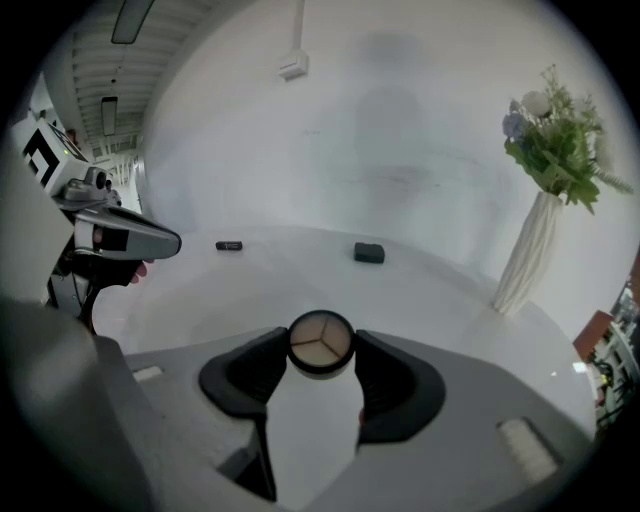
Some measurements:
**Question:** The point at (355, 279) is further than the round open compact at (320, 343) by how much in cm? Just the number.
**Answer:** 17.2

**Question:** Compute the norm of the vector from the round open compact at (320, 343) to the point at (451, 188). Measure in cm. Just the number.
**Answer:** 46.3

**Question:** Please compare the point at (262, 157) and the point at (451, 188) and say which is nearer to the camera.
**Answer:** point at (451, 188)

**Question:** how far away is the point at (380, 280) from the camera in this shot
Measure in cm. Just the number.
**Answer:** 26.5

